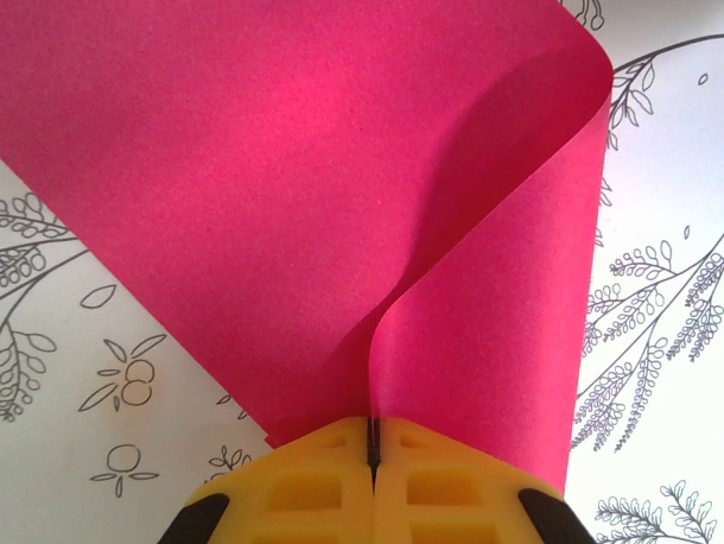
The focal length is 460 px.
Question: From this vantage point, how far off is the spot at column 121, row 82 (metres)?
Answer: 0.076

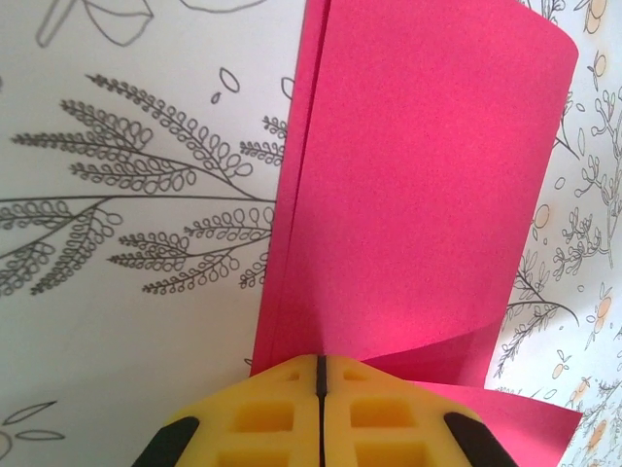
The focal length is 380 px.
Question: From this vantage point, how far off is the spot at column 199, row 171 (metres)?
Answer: 0.068

